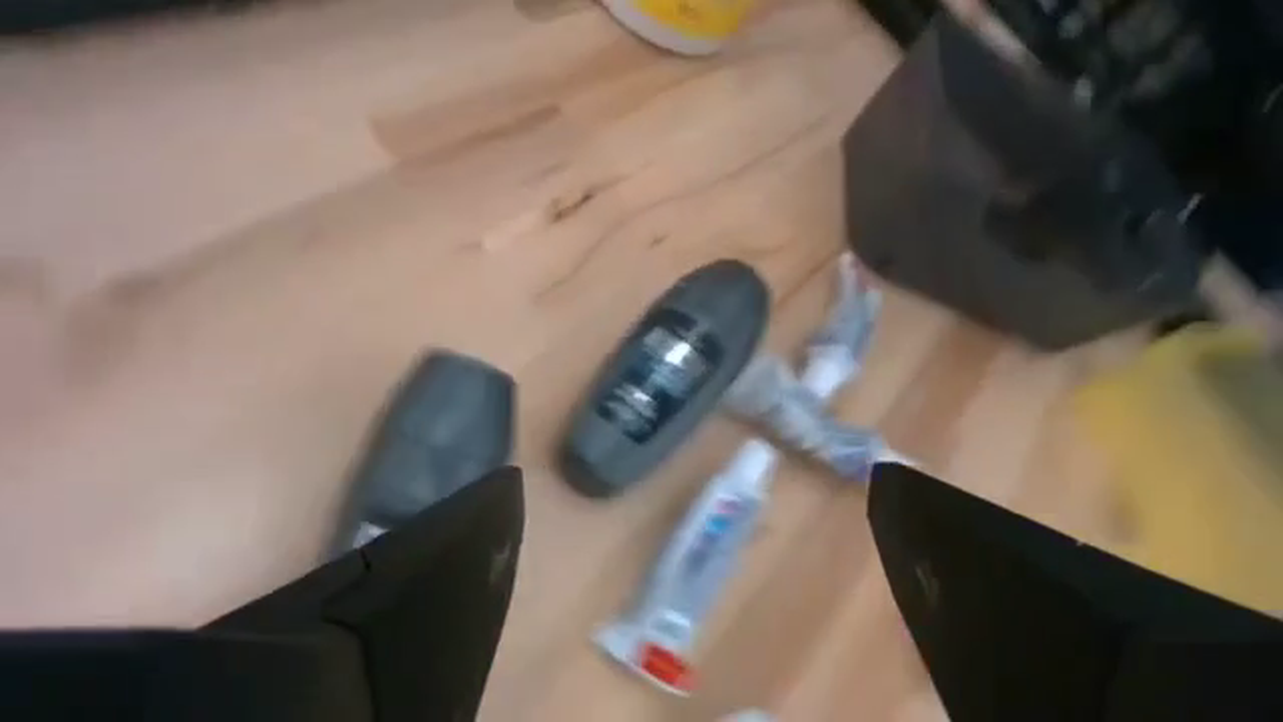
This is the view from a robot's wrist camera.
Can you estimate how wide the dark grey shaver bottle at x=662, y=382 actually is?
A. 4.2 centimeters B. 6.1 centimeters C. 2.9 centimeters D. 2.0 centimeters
A
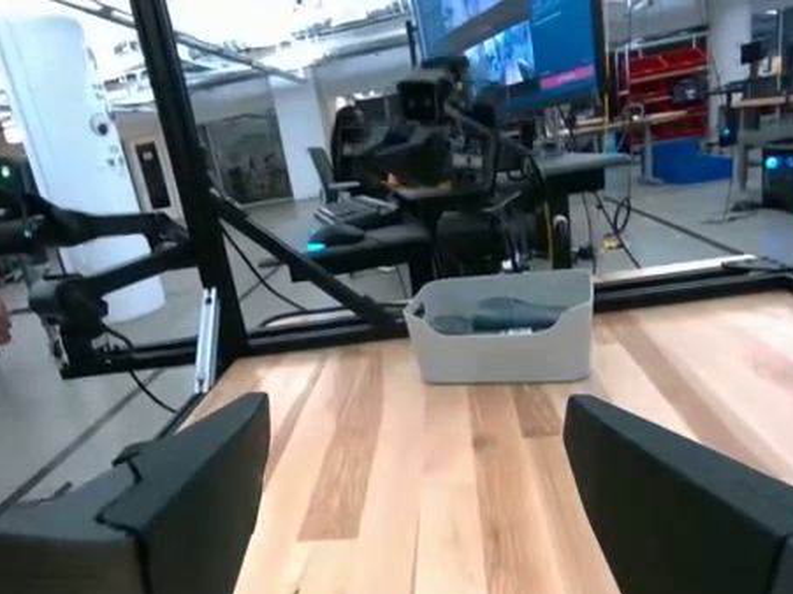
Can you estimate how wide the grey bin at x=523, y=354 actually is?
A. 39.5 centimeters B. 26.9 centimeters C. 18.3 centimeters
C
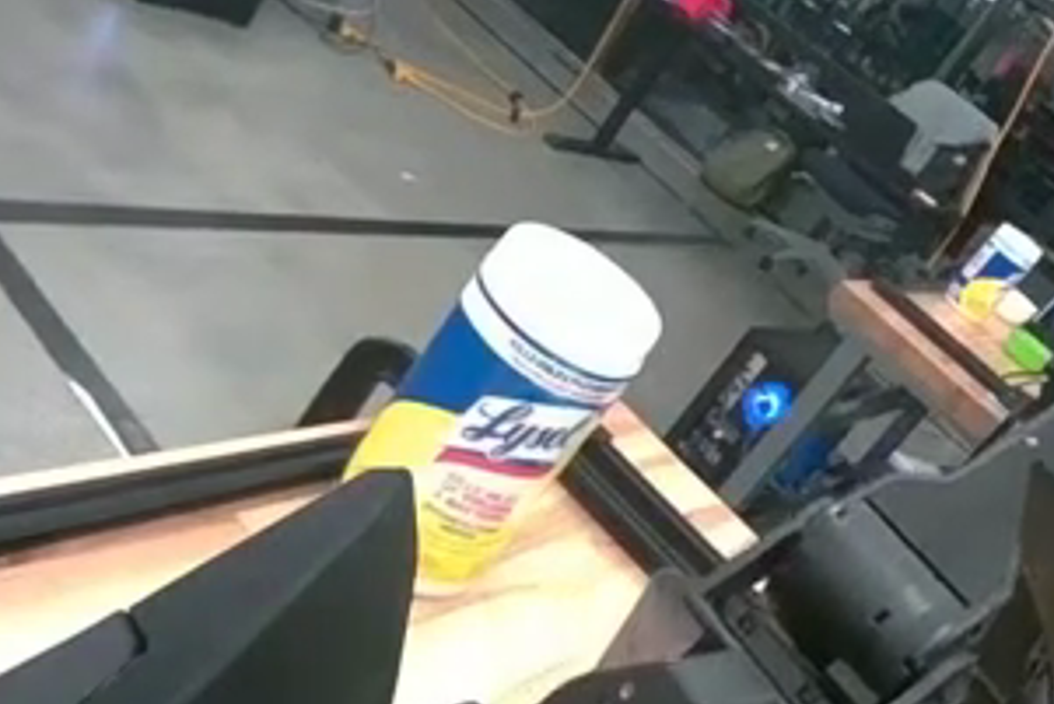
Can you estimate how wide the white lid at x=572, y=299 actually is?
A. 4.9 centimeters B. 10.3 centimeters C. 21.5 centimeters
B
